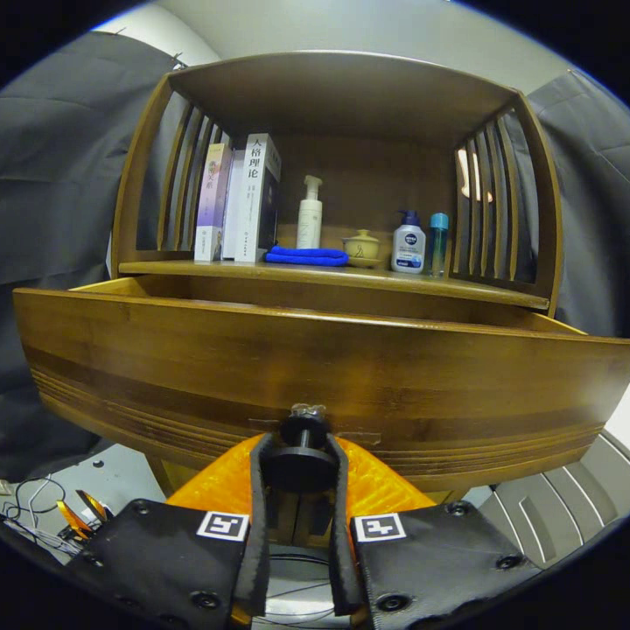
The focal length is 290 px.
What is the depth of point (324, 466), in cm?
10.9
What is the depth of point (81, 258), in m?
0.641
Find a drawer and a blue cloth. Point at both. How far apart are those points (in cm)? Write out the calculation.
Drawer: pixel (178, 360), depth ≈ 14.7 cm
Blue cloth: pixel (297, 256), depth ≈ 44.7 cm
Gap in the image plane ≈ 16.0 cm
Depth gap = 44.7 - 14.7 = 30.0 cm
Straight-line distance = sqrt(gap in the image plane^2 + depth gap^2) = sqrt(16.0^2 + 30.0^2) = 34.0 cm
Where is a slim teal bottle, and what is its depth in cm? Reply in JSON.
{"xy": [437, 239], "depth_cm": 49.0}
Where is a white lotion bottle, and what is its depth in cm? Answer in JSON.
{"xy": [310, 220], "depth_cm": 48.6}
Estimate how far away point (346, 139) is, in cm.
53.0
